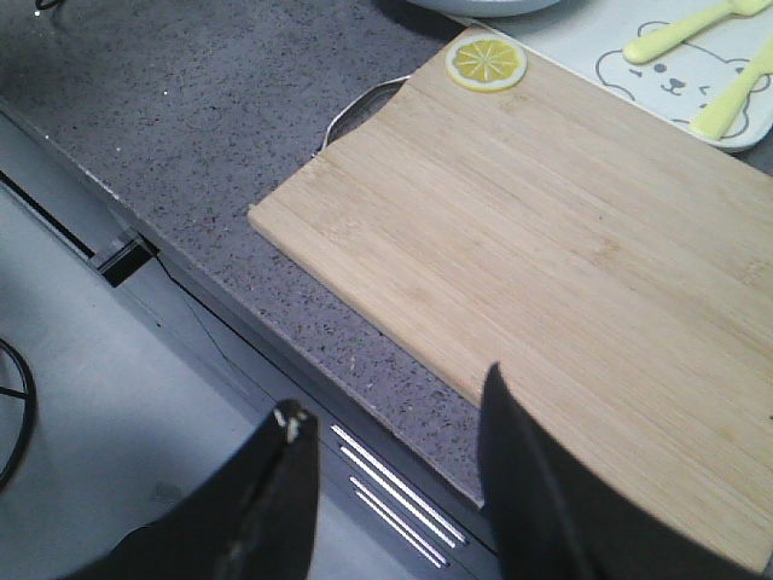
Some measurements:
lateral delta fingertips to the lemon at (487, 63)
right 7 centimetres
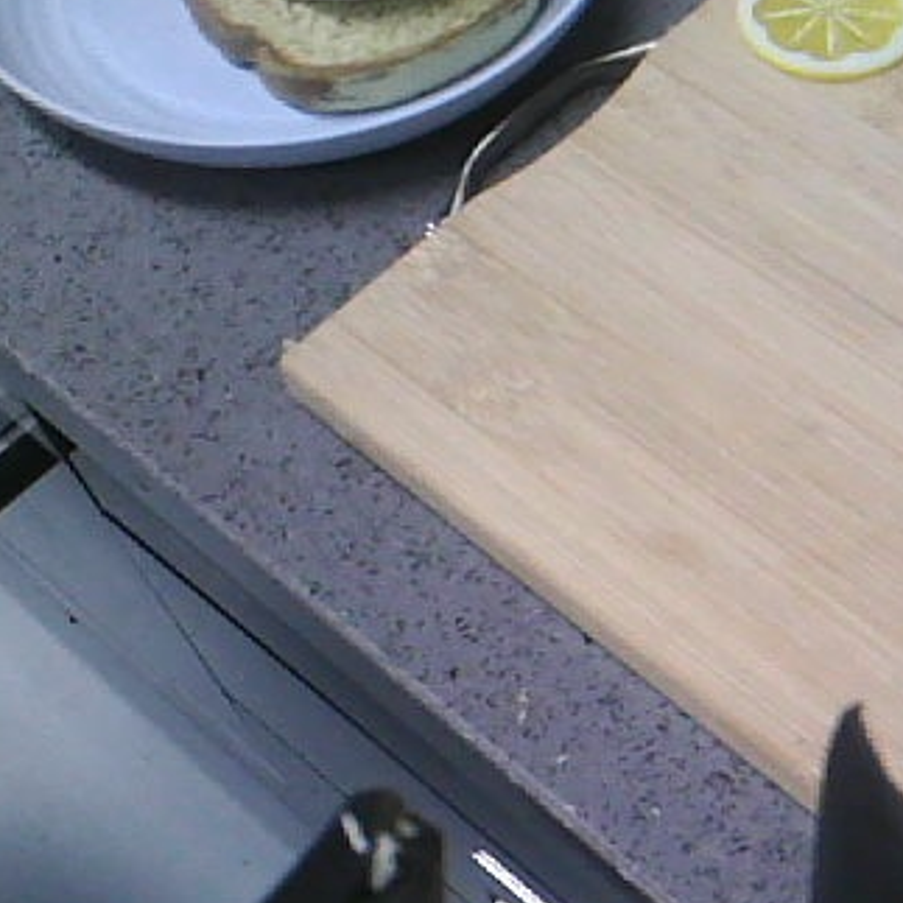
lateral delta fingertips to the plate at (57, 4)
left 18 centimetres
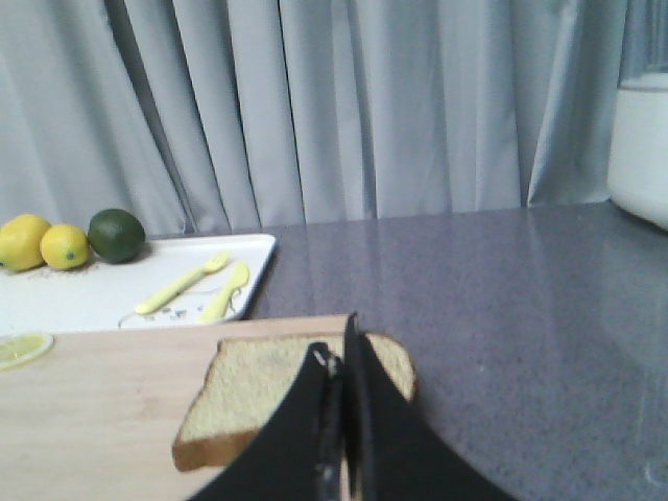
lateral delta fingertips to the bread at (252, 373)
left 6 centimetres
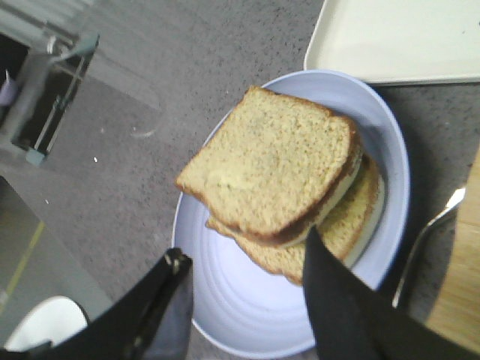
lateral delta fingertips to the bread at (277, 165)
right 2 centimetres
